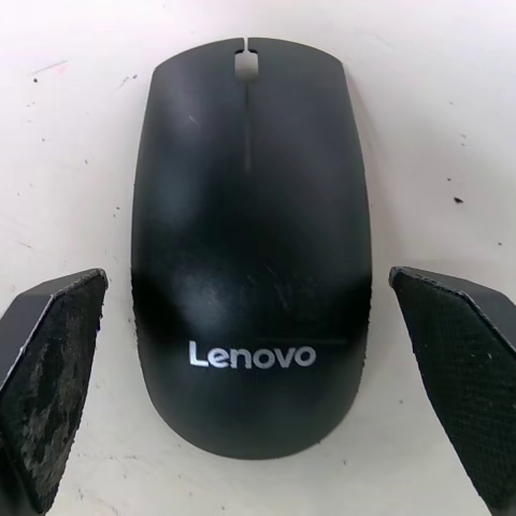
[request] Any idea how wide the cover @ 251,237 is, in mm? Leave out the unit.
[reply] 59
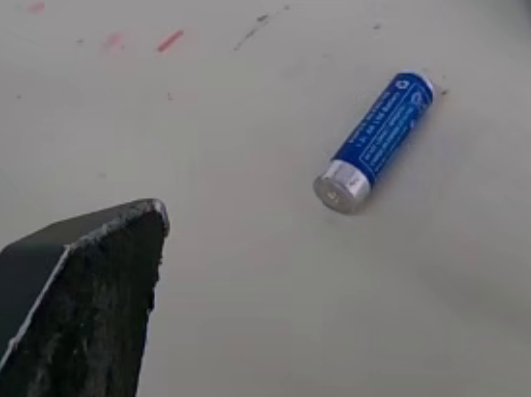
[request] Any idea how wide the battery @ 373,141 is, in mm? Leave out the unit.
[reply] 14
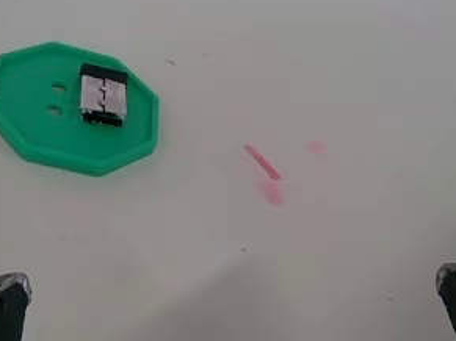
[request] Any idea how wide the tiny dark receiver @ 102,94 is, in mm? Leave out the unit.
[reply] 12
